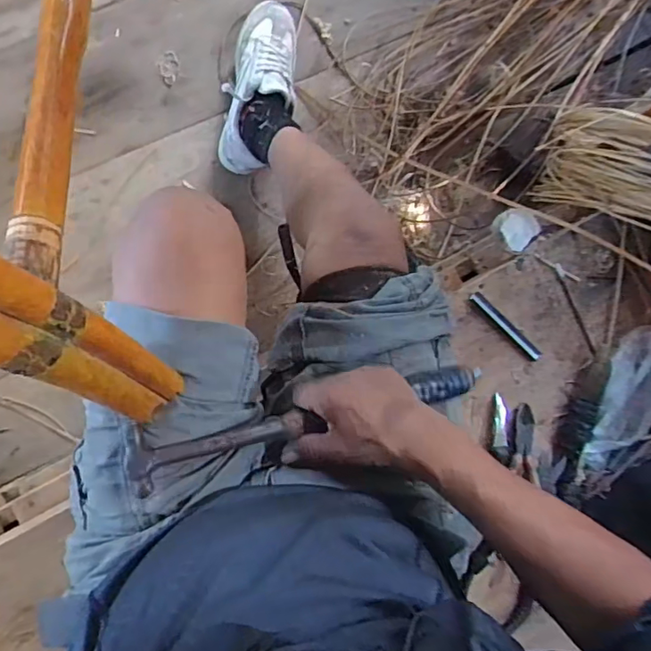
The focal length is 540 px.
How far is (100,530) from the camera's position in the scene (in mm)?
429

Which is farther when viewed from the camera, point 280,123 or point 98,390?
point 280,123

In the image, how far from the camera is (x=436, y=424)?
0.415 m

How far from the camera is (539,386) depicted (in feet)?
2.145

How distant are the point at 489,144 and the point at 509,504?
0.682 meters

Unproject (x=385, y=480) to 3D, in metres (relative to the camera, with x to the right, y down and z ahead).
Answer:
(0.050, 0.128, 0.447)

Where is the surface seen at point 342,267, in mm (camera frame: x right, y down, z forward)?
(17, -58, 540)

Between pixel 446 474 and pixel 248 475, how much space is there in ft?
0.526

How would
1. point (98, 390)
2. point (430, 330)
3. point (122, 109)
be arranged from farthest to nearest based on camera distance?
point (122, 109) → point (430, 330) → point (98, 390)

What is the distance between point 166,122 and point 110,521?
68.0 cm

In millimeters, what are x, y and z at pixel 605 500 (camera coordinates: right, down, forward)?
(329, 206, 636)

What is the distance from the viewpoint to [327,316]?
508mm

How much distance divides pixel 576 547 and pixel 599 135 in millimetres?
594

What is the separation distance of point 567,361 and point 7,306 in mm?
596

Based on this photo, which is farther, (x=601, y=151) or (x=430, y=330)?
(x=601, y=151)

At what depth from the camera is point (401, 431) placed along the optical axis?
40.9 cm

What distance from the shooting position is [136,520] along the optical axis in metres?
0.422

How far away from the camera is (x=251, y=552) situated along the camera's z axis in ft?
1.128

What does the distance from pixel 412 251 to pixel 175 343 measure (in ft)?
1.902

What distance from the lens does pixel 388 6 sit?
92.8cm

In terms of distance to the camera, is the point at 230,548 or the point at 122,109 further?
the point at 122,109

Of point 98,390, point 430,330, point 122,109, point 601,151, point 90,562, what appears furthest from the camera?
point 122,109

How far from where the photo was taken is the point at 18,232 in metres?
0.293
